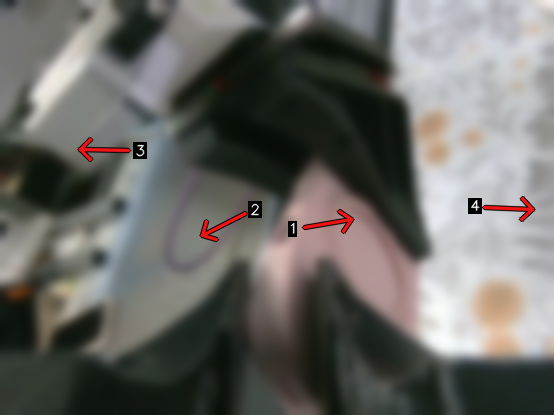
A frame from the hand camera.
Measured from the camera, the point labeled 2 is 0.691 meters away.
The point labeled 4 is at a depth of 0.401 meters.
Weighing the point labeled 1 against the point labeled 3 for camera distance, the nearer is the point labeled 3.
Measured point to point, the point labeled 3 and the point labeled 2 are 0.553 meters apart.
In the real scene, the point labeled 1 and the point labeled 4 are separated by 0.282 meters, point to point.
